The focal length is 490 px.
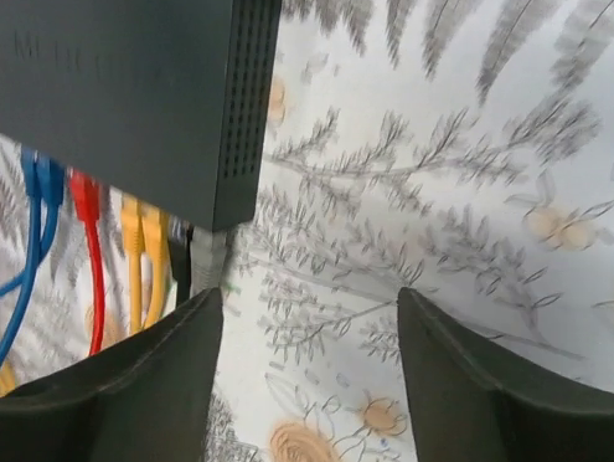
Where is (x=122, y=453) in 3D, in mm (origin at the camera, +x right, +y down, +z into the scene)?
(-28, 33, 72)

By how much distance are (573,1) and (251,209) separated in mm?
130

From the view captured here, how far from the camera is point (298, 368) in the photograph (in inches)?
8.33

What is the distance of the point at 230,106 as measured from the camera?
0.171m

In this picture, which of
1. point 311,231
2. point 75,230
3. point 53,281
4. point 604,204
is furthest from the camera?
point 53,281

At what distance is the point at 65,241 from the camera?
11.59 inches

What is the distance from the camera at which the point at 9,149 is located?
306 mm

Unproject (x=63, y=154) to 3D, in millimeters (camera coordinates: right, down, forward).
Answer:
(-113, -35, 227)

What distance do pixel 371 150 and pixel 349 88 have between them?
0.074ft

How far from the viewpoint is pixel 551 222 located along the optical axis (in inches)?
5.55

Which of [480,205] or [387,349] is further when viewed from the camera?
[387,349]

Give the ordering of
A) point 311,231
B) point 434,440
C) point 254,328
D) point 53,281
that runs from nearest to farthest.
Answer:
point 434,440 → point 311,231 → point 254,328 → point 53,281

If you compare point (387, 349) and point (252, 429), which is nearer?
point (387, 349)

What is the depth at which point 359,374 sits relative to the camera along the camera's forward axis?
194mm

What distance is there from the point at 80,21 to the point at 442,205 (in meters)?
0.162

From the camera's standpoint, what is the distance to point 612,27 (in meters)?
0.123

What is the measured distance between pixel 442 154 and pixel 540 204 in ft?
0.108

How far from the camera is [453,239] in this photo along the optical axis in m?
0.159

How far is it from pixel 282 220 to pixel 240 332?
2.47 inches

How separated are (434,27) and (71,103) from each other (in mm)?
157

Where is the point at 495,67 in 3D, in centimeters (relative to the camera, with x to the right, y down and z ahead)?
(5.4, -4.7, 14.0)

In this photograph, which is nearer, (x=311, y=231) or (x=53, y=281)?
(x=311, y=231)

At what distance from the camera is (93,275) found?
0.268m
